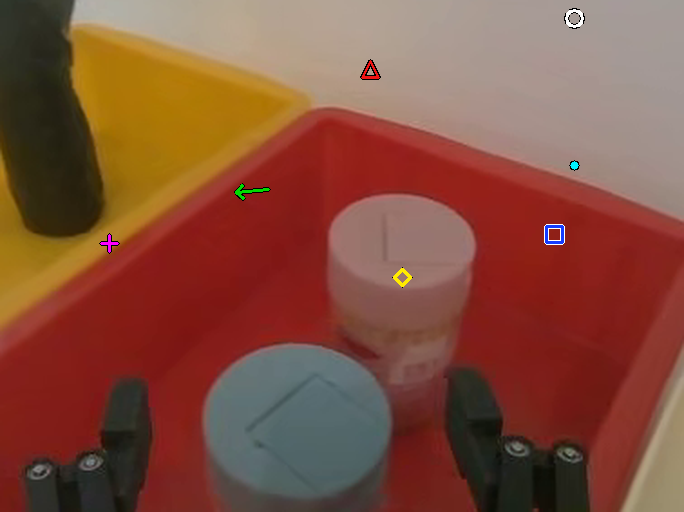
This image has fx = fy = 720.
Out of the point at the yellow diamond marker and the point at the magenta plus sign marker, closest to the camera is the point at the yellow diamond marker.
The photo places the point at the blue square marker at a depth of 28.2 centimetres.
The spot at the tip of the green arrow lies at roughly 28.5 centimetres from the camera.
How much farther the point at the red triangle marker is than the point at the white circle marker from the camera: 7.1 centimetres.
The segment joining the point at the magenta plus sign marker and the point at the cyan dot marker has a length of 21.2 centimetres.
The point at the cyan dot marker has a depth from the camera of 33.8 centimetres.
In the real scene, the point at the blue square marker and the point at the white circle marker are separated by 9.6 centimetres, point to point.
